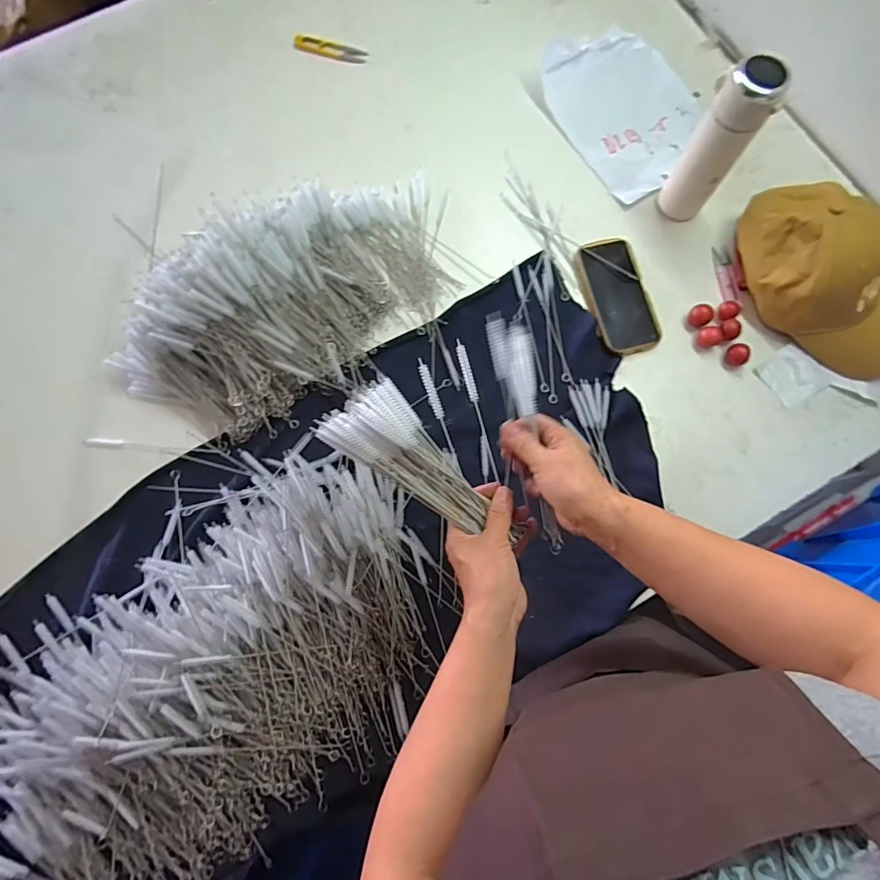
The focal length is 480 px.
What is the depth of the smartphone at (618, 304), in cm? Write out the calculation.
Opposite edges: (595, 242), (637, 353)
Real size across the line of sight ≈ 16.9 cm
Size in pixels = √((637 - 595)² + (353 - 242)²) = 119 px
Distance = focal length × real size / size in pixels = 480 × 16.9 / 119 = 68.2 cm
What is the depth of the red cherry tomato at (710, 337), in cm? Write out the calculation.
Opposite edges: (694, 337), (723, 337)
Real size across the line of sight ≈ 4.0 cm
Size in pixels = 723 - 694 = 29 px
Distance = focal length × real size / size in pixels = 480 × 4.0 / 29 = 66.2 cm
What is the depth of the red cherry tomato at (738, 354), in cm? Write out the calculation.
Opposite edges: (723, 355), (750, 355)
Real size across the line of sight ≈ 3.8 cm
Size in pixels = 750 - 723 = 27 px
Distance = focal length × real size / size in pixels = 480 × 3.8 / 27 = 67.6 cm
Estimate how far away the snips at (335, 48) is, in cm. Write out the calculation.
Opposite edges: (293, 40), (367, 59)
Real size across the line of sight ≈ 12.4 cm
Size in pixels = √((367 - 293)² + (59 - 40)²) = 76 px
Distance = focal length × real size / size in pixels = 480 × 12.4 / 76 = 78.3 cm
